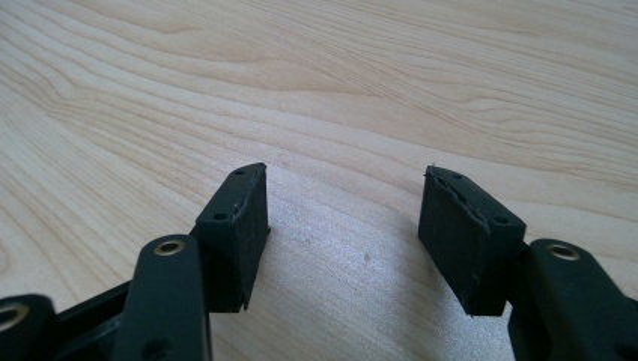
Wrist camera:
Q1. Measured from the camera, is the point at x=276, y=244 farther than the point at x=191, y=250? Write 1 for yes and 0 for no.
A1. 1

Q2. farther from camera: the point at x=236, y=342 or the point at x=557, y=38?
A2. the point at x=557, y=38

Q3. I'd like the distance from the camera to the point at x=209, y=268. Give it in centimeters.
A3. 7 centimetres

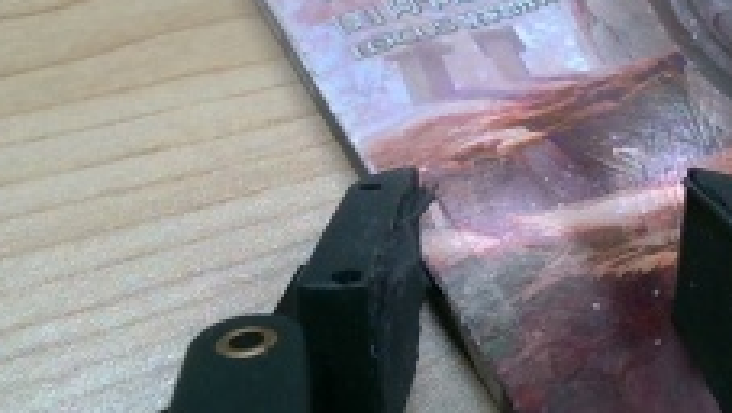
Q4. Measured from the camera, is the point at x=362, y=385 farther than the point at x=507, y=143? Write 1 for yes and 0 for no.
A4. 0

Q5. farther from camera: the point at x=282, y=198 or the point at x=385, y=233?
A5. the point at x=282, y=198

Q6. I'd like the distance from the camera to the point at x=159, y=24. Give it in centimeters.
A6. 14 centimetres

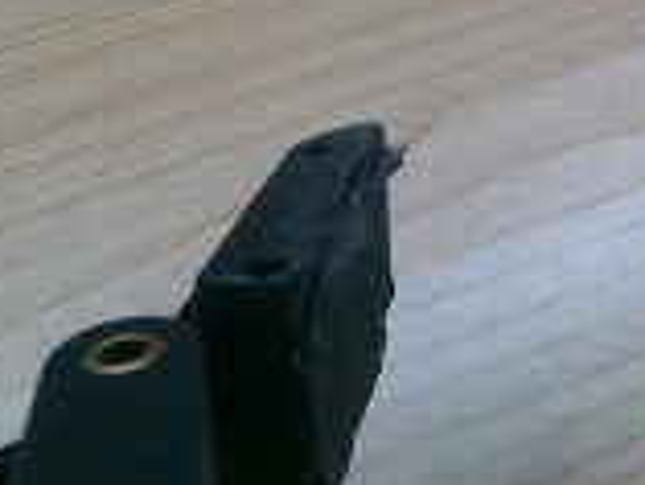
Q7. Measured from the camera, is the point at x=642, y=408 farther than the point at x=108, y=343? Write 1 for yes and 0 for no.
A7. 1

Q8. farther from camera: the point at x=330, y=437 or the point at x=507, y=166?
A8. the point at x=507, y=166

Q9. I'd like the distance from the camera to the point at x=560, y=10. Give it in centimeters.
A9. 18 centimetres

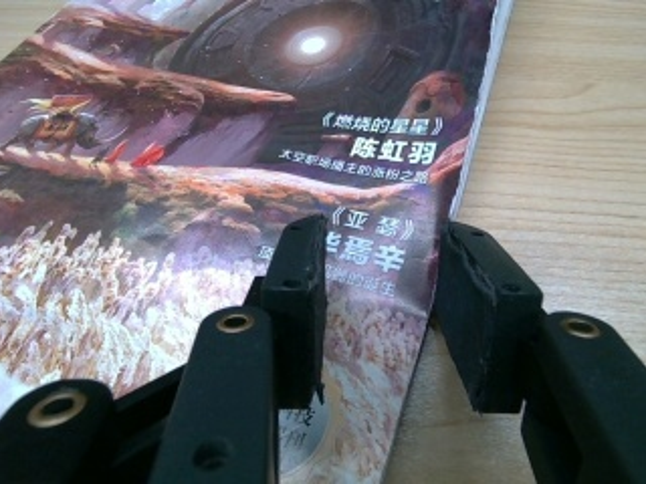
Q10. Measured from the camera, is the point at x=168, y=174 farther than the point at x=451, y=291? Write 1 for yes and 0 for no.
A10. 1

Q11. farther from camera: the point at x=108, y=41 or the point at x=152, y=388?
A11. the point at x=108, y=41

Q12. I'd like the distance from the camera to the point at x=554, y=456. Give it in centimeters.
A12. 6 centimetres

